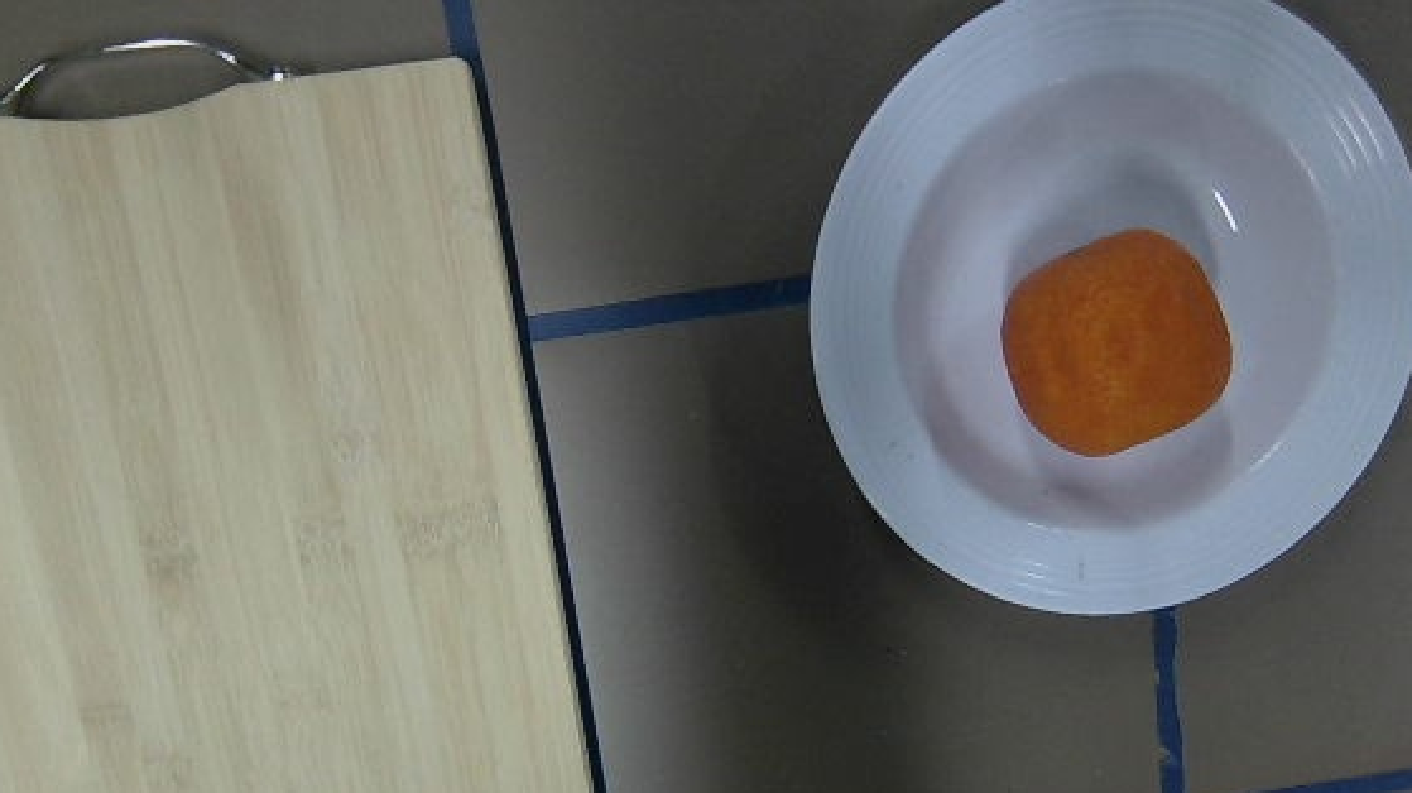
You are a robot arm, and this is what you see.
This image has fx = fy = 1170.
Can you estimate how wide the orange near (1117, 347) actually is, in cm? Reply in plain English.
The span of the orange near (1117, 347) from edge to edge is 7.2 centimeters.
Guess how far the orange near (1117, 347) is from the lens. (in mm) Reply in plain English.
The distance between the lens and the orange near (1117, 347) is 387 millimeters.
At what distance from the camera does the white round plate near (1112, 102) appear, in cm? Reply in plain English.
From the viewpoint of this photo, the white round plate near (1112, 102) is 41.7 centimeters away.
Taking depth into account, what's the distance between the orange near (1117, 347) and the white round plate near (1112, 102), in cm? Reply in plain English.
The distance from the orange near (1117, 347) to the white round plate near (1112, 102) is 9.8 centimeters.
